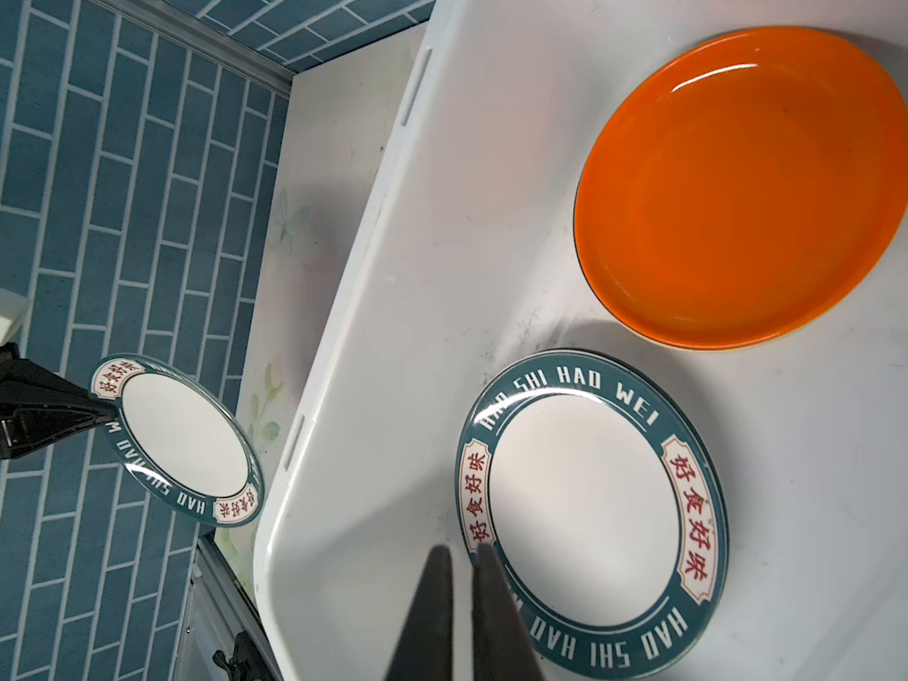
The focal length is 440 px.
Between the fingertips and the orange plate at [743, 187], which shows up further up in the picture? The orange plate at [743, 187]
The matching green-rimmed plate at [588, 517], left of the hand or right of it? Right
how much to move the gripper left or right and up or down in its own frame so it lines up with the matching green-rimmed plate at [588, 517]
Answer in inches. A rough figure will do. 4 inches right, 6 inches down
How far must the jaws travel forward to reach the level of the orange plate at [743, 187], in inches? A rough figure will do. 7 inches
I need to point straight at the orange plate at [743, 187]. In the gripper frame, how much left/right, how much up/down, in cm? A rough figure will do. 15 centimetres right, 4 centimetres up
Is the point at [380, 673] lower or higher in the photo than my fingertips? Lower
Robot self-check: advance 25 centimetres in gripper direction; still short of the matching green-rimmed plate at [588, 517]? No
